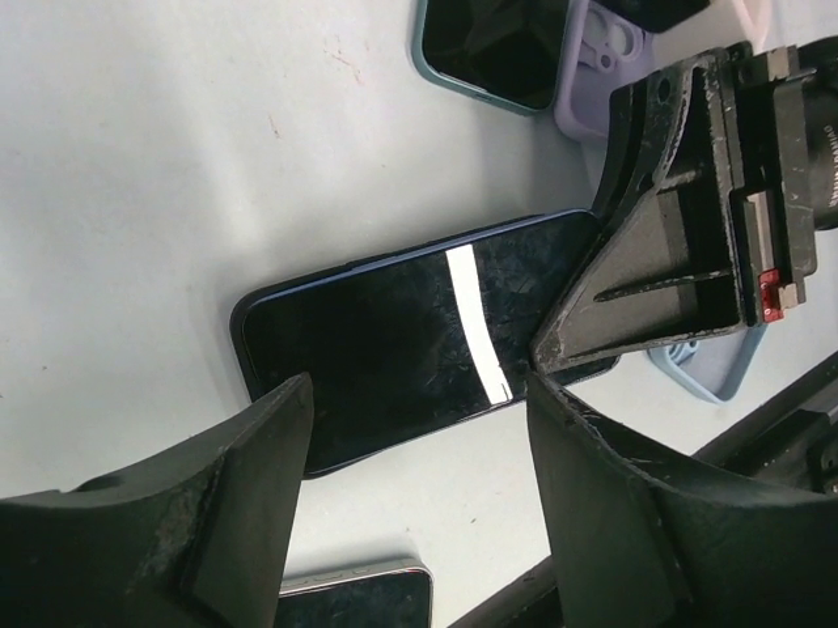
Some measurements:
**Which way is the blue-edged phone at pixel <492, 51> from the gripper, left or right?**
Right, judging by the image.

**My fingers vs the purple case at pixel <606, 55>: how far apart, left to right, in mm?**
94 mm to the right to line up with the purple case at pixel <606, 55>.

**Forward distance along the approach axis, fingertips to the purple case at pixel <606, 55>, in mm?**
It's 181 mm.

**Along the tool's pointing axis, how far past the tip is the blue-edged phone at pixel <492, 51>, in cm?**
15 cm.

